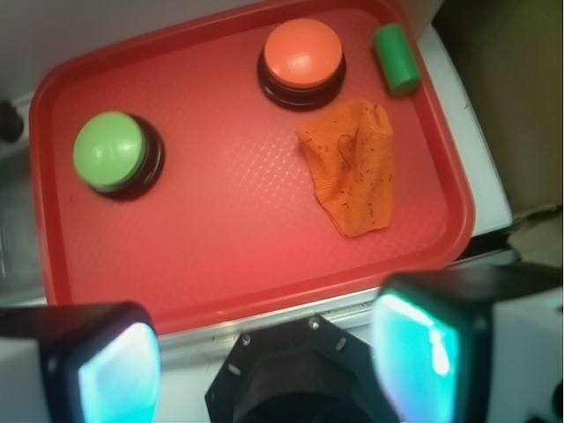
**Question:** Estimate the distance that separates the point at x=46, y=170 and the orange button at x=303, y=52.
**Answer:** 29.7 centimeters

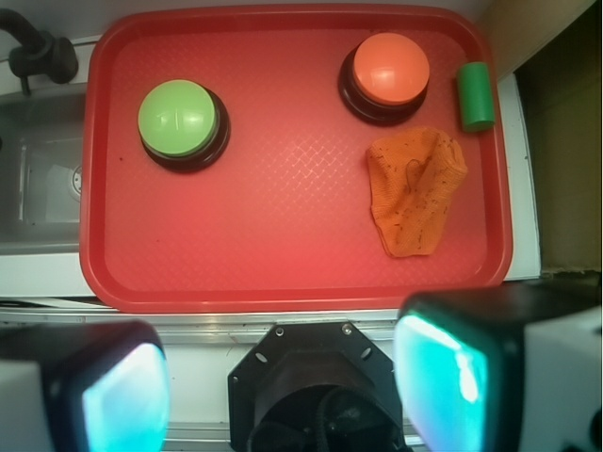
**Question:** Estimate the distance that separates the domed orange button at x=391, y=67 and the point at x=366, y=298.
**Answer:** 21.9 centimeters

